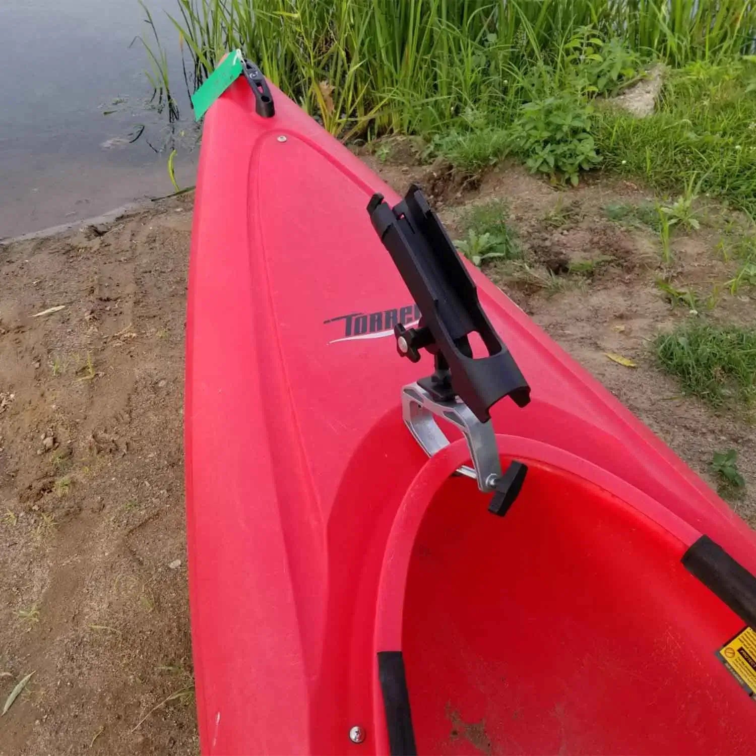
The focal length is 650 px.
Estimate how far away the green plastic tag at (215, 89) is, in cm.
240.6
